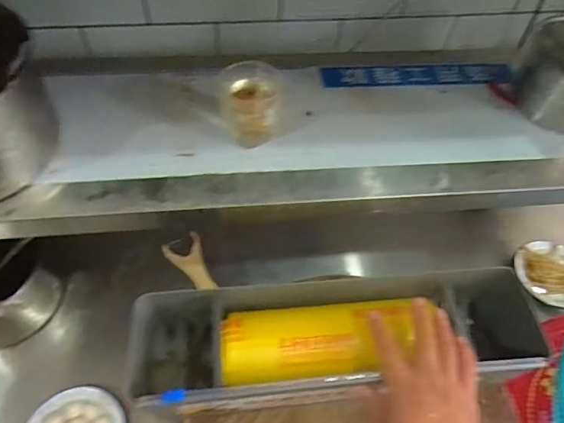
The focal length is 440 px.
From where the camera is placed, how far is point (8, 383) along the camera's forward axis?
0.795m

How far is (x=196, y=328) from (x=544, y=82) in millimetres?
564

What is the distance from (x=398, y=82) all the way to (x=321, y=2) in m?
0.182

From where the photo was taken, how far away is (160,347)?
604 mm

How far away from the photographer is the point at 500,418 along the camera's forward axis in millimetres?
571

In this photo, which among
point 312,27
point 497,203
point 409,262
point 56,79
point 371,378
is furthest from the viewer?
point 409,262

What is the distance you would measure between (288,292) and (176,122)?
25.9 centimetres

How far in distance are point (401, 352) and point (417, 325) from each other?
0.119 ft

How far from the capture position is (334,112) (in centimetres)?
60.9

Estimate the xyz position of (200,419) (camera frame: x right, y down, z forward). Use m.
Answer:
(-0.103, 0.262, 0.558)

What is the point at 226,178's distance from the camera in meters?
0.538

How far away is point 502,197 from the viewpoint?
0.596m

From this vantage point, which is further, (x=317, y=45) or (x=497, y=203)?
(x=317, y=45)

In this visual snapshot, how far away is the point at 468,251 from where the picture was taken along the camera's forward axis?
96.1 centimetres

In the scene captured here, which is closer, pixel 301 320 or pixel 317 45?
pixel 301 320

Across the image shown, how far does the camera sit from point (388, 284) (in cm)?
56.8

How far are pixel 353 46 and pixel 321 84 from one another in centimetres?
16.6

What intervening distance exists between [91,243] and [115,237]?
4.1cm

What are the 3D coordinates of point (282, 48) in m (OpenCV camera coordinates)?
(0.000, -0.259, 0.700)

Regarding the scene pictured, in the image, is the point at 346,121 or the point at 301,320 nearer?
the point at 301,320

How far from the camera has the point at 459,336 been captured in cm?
50.3

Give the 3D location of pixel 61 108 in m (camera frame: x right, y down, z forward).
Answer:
(-0.272, -0.128, 0.547)

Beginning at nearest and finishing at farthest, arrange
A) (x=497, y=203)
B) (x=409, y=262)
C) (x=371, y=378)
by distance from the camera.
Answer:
(x=371, y=378)
(x=497, y=203)
(x=409, y=262)
